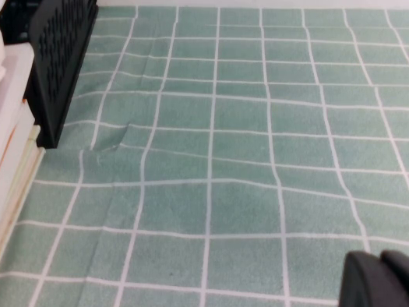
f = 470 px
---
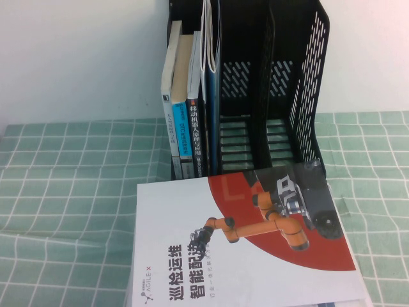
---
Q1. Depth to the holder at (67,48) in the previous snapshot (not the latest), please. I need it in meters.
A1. 0.409m

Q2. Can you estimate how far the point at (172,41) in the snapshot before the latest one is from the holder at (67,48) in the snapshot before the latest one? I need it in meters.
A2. 0.135m

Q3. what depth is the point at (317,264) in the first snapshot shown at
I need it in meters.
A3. 0.289m

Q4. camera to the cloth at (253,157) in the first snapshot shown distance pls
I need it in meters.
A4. 0.366m

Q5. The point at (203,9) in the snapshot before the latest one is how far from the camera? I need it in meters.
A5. 0.562m

